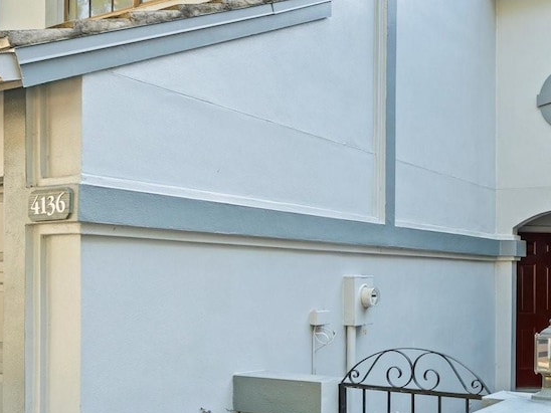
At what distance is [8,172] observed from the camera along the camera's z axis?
469 centimetres

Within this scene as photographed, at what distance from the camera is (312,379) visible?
16.6ft

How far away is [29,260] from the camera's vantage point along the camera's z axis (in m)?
4.51

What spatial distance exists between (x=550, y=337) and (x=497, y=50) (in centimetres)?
666

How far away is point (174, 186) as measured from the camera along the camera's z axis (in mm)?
4972

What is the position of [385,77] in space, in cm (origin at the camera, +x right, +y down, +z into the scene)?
(113, -130, 744)

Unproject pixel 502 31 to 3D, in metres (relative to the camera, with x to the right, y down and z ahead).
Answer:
(3.18, -2.44, 10.18)

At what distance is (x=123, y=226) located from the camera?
4.54m

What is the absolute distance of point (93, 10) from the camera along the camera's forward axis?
8.72 m

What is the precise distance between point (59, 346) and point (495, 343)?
7.05 meters

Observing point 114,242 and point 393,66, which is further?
point 393,66

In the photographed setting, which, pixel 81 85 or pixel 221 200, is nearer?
pixel 81 85

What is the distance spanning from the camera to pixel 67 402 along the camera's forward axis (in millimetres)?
4288

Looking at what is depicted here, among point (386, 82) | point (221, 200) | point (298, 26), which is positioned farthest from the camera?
point (386, 82)

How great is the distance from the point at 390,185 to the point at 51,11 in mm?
4608

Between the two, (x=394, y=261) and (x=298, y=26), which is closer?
(x=298, y=26)

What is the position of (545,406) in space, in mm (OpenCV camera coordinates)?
(1577, 1166, 4039)

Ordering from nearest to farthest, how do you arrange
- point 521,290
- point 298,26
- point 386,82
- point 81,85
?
1. point 81,85
2. point 298,26
3. point 386,82
4. point 521,290

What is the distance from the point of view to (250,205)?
18.2ft

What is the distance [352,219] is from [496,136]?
4.13 meters

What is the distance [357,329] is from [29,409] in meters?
3.27

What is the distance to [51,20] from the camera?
9.05 meters

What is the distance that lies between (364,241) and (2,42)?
12.5 feet
